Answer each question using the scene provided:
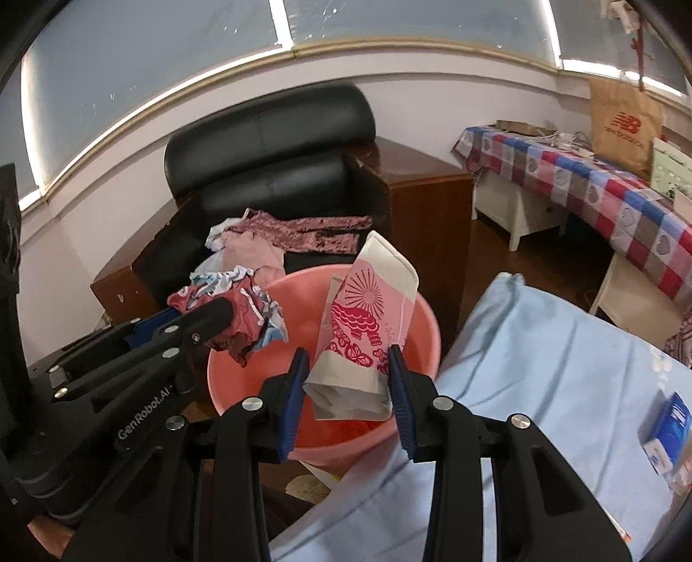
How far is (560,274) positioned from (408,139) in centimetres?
94.4

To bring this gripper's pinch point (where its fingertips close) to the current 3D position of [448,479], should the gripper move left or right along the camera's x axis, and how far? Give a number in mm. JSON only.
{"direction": "right", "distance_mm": 22}

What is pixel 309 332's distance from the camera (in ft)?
1.184

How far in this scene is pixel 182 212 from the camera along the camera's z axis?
2.231 ft

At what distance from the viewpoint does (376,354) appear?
0.117 metres

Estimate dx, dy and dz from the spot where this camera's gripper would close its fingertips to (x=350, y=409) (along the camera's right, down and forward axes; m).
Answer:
(0.000, 0.019, -0.019)

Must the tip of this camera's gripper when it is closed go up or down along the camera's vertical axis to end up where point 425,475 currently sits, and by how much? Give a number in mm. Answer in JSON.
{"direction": "down", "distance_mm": 104}

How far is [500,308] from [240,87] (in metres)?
1.135

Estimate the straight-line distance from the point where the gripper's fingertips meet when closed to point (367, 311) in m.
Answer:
0.025

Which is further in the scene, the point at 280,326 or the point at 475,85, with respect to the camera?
the point at 475,85

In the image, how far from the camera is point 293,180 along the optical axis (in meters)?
0.834

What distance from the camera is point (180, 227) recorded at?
25.98 inches

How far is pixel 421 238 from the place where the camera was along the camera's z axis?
0.515 metres

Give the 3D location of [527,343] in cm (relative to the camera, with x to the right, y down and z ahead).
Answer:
(17.8, 5.8, 21.6)

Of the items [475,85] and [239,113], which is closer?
[239,113]

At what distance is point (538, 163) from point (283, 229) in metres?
0.945

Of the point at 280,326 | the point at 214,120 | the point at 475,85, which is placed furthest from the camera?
the point at 475,85

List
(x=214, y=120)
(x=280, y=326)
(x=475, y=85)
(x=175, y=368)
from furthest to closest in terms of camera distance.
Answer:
(x=475, y=85) → (x=214, y=120) → (x=280, y=326) → (x=175, y=368)

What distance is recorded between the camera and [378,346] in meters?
0.121

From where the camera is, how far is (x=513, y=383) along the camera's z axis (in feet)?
0.639

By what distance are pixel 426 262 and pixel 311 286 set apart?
0.312m

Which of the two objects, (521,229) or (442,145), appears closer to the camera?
(521,229)

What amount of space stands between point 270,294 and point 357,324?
0.721ft

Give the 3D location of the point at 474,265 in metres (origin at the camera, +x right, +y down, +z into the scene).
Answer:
(0.559, -0.086, 1.080)

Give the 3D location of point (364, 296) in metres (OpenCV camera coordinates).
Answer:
(0.009, 0.006, 0.133)

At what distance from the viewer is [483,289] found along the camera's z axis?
0.958 meters

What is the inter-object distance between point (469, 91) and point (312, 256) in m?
1.175
